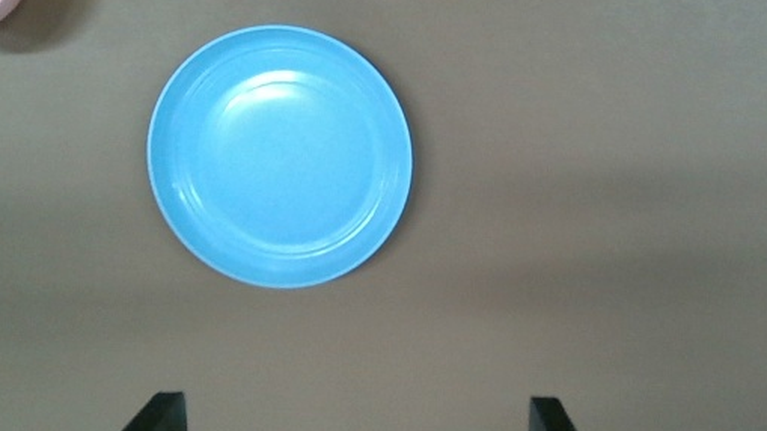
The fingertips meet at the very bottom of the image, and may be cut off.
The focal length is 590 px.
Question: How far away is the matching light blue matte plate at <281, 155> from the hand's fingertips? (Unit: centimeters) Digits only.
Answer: 31.8

